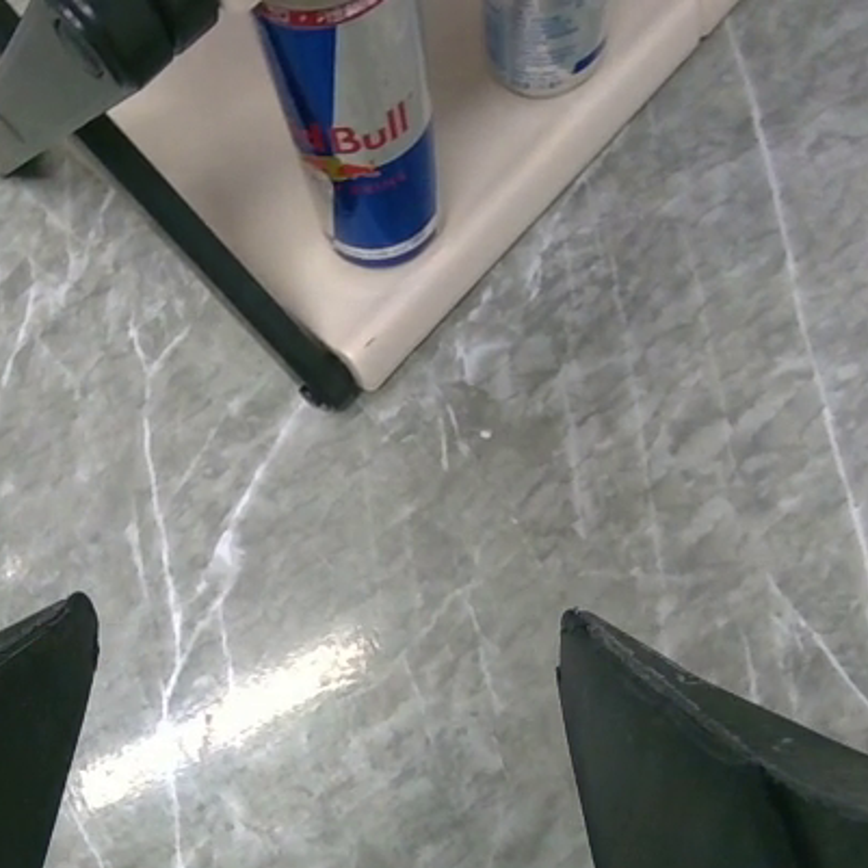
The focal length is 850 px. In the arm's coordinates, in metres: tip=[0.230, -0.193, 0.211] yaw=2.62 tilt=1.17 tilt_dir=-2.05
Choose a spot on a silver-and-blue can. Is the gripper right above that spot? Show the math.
Silver-and-blue can: at (349, 70)
Going straight down, the gripper lands at: (394, 710)
Gap right in the picture ~ -0.006 m
Gap up in the picture ~ 0.179 m
Picture right, in the arm's axes = (cos(yaw), sin(yaw)) = (cos(2.62), sin(2.62)) = (-0.867, 0.498)
Picture up, in the arm's axes = (-sin(yaw), cos(yaw)) = (-0.498, -0.867)
Move = gap right * picture right + gap up * picture up = -0.006 * (-0.867, 0.498) + 0.179 * (-0.498, -0.867) = (-0.084, -0.158) m
New position = tip + move = (0.230, -0.193) + (-0.084, -0.158) = (0.146, -0.351) m
Length of the move = sqrt((-0.084)**2 + (-0.158)**2) = 0.179 m
Lined up (within 0.02 m)? 0.179 >= 0.02, so no
